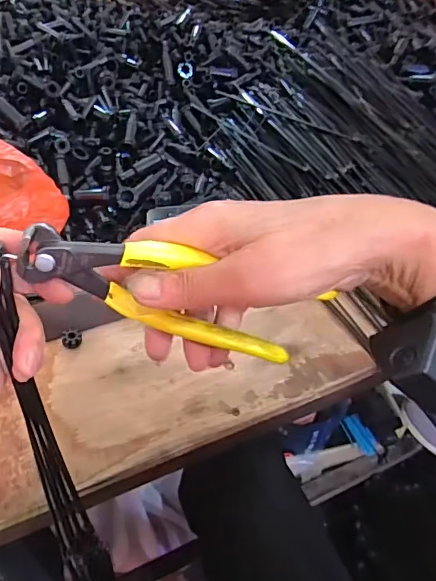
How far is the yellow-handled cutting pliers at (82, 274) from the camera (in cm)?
25.5
